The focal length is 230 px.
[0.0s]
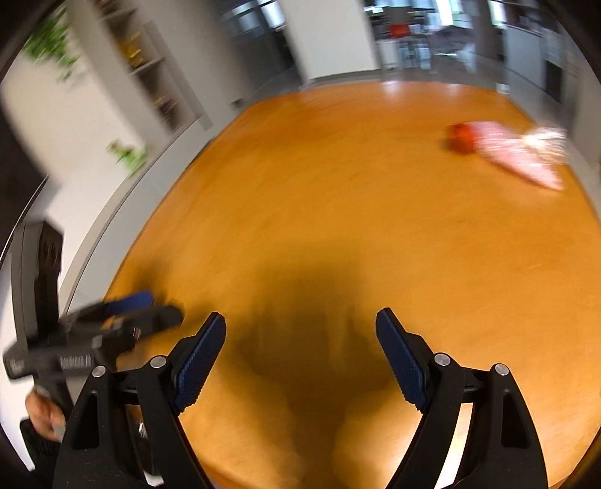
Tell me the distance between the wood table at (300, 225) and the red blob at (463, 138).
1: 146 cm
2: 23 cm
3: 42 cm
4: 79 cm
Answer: 2
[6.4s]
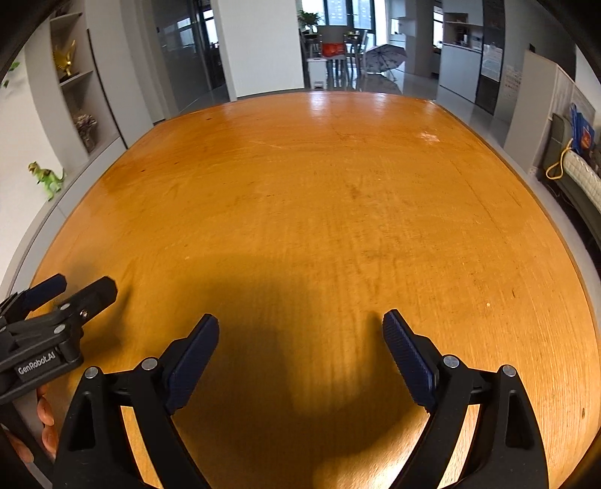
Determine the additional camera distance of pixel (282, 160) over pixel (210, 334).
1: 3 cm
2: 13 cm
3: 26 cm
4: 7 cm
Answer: 2
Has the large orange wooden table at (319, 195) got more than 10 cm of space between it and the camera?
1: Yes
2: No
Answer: 1
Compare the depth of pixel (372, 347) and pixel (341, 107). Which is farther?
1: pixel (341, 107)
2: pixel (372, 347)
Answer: 1
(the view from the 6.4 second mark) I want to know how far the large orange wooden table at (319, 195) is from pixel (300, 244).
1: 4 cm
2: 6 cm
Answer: 2
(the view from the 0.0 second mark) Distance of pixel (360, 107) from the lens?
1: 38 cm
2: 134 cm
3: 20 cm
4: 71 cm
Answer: 1
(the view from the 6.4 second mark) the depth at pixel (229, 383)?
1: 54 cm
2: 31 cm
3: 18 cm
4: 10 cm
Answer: 4
